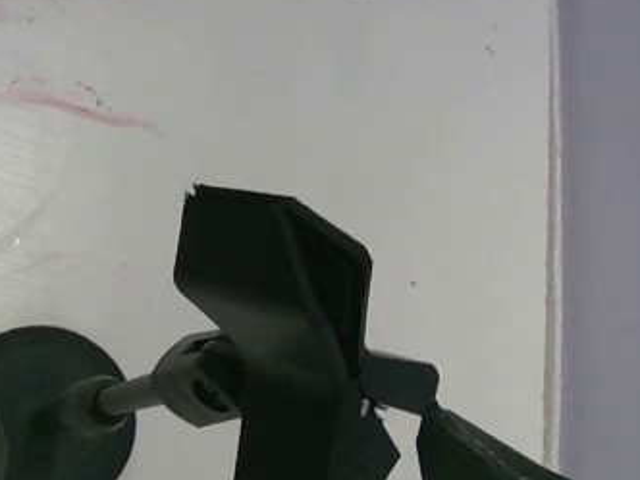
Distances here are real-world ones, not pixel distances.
* **direct distance the point at (573, 45)–the point at (130, 301):** 18.9 inches
* **distance from camera to the point at (507, 81):** 26.8 inches
* **the point at (625, 70) z distance from camera:** 26.2 inches
* **the point at (130, 301) depth estimate:** 18.0 inches
* **farther item, the point at (151, 428) vs the point at (573, 45):** the point at (573, 45)
* **distance from camera to the point at (180, 386):** 7.5 inches
